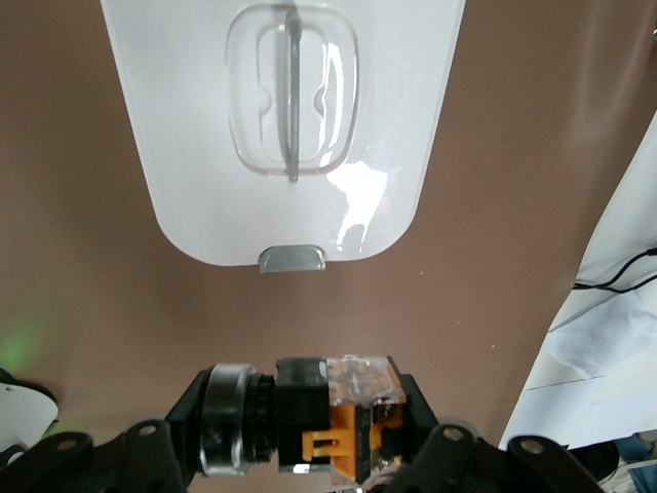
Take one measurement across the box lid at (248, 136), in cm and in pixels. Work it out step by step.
Physical size ≈ 23.5 cm
Edge pixels: (134, 136), (434, 136)
Size in the image = 434 − 134 = 300 px
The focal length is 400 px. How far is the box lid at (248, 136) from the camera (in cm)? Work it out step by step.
Depth = focal length × physical size ÷ size in the image = 400 × 23.5 ÷ 300 = 31.3 cm
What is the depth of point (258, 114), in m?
0.299
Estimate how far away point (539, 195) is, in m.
0.579
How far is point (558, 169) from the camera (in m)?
0.554
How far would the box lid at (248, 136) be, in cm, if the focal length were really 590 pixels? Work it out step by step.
Depth = focal length × physical size ÷ size in the image = 590 × 23.5 ÷ 300 = 46.2 cm
